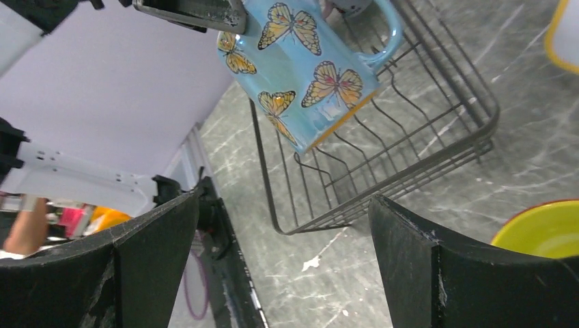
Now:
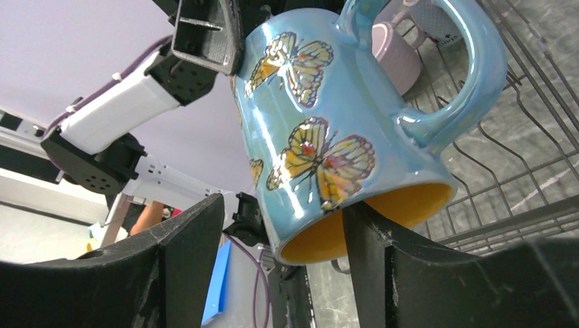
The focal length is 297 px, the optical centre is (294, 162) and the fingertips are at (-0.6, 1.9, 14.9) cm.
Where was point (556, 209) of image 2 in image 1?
[452, 150]
